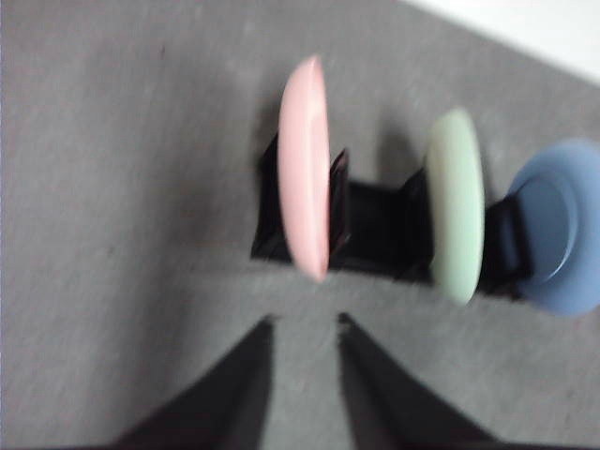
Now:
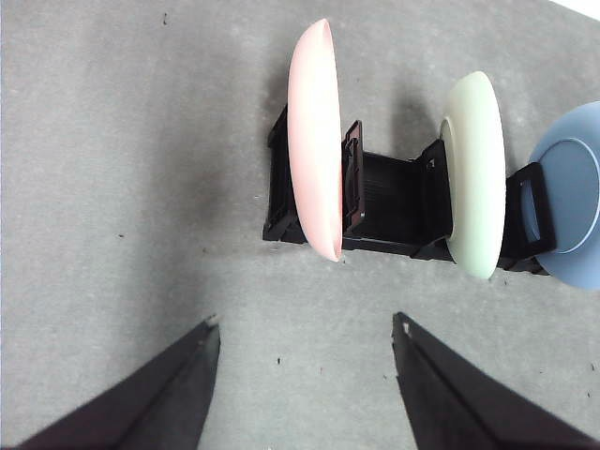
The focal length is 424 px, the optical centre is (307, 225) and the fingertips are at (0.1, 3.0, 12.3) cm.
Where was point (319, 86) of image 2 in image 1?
[309, 118]
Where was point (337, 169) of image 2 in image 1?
[324, 195]
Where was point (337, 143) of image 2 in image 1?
[324, 171]
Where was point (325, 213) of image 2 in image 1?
[312, 235]
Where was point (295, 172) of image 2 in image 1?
[283, 197]
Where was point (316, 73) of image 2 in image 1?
[306, 106]
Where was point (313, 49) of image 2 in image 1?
[304, 85]
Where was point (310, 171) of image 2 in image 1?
[298, 195]
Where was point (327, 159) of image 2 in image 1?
[315, 186]
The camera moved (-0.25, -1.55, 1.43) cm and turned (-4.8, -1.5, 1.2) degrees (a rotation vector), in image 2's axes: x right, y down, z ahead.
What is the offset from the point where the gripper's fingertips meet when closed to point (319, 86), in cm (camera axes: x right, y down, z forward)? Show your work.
Match in image 1: (309, 118)
Lens distortion: small
With the camera's turn undone = (309, 118) rotated by (4.8, 1.5, -1.2) degrees = (318, 79)
Disparity in y = 79 - 86 = -7 px, too small to triangulate
Depth ≈ 28.9 cm
Right of the camera = (x - centre x) × depth / focal length = (319 - 307) × 28.9 / 424 = 0.8 cm
Down from the camera = (y - centre y) × depth / focal length = (86 - 225) × 28.9 / 424 = -9.5 cm
From the fingertips = (right, down, depth) - fingertips = (0.8, -9.5, 28.9) - (0.1, 3.0, 12.3) = (0.7, -12.5, 16.6) cm
Between the fingers? no
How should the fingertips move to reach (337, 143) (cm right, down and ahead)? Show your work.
Match in image 1: (324, 171)
Lens distortion: small
With the camera's turn undone = (324, 171) rotated by (4.8, 1.5, -1.2) degrees = (334, 134)
Disparity in y = 134 - 143 = -9 px, too small to triangulate
Depth ≈ 29.3 cm
Right of the camera = (x - centre x) × depth / focal length = (337 - 307) × 29.3 / 424 = 2.1 cm
Down from the camera = (y - centre y) × depth / focal length = (143 - 225) × 29.3 / 424 = -5.7 cm
From the fingertips = (right, down, depth) - fingertips = (2.1, -5.7, 29.3) - (0.1, 3.0, 12.3) = (2.0, -8.7, 17.0) cm
Between the fingers? no
